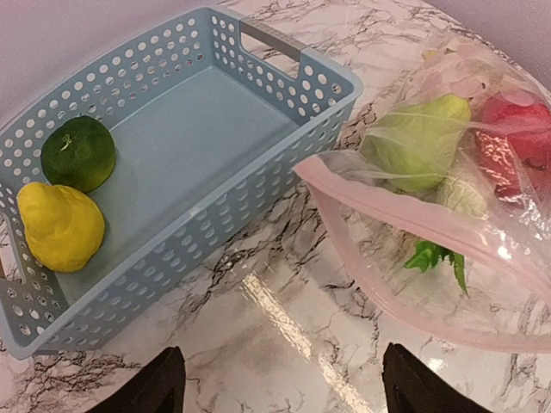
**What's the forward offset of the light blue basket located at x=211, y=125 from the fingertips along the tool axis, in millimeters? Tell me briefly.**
Around 222 millimetres forward.

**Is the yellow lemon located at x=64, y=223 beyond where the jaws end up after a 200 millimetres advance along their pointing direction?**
No.

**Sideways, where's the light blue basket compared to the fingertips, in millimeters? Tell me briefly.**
Roughly 71 millimetres to the left.

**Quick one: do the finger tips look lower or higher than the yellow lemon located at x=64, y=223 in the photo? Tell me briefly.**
In the photo, the finger tips appear lower than the yellow lemon located at x=64, y=223.

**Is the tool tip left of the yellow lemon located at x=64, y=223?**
No.

